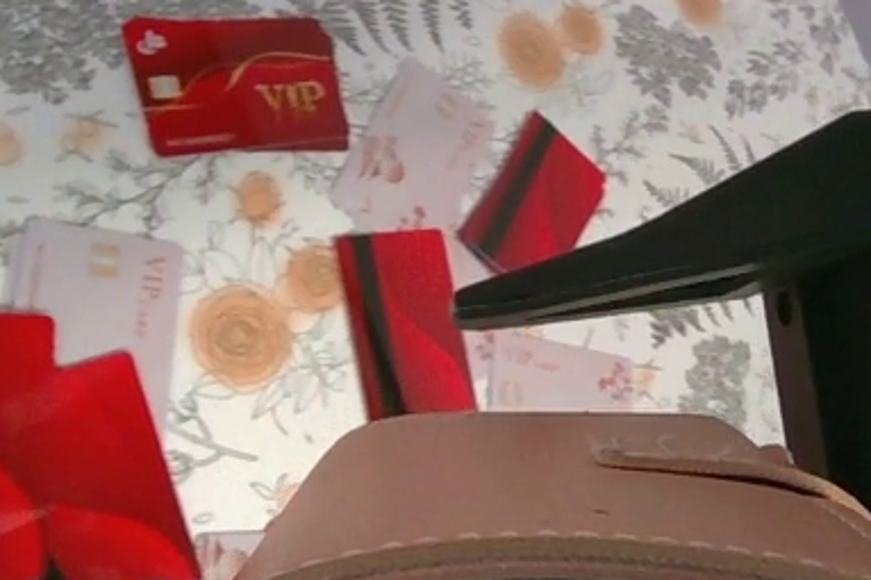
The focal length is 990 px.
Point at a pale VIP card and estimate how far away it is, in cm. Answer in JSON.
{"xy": [424, 144], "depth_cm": 44.5}
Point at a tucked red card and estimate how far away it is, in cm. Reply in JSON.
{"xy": [396, 283], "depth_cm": 42.0}
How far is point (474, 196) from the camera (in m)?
0.46
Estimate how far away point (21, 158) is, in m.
0.34
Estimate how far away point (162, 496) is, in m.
0.34
